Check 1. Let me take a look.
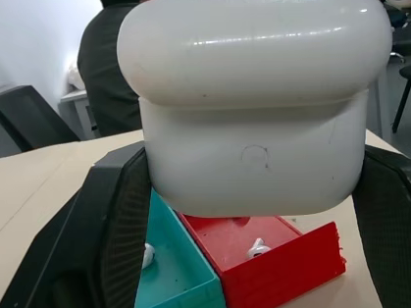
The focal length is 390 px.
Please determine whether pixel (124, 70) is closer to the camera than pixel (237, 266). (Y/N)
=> Y
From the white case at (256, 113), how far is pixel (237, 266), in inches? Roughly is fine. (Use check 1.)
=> 7 inches
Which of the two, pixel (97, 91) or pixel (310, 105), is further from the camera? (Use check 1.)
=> pixel (97, 91)
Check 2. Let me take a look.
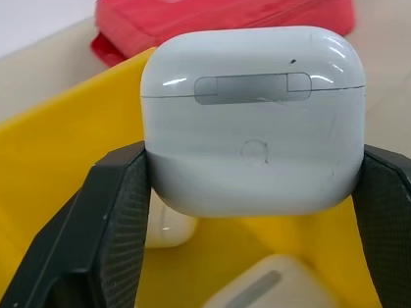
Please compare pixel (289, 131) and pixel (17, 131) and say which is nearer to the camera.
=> pixel (289, 131)
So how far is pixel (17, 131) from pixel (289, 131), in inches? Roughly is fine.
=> 6 inches
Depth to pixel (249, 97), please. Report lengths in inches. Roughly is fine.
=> 3 inches
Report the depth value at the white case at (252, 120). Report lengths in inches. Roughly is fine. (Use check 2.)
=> 3 inches
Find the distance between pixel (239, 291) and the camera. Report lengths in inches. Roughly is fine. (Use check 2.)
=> 7 inches
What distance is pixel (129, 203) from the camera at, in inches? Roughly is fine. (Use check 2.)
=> 3 inches
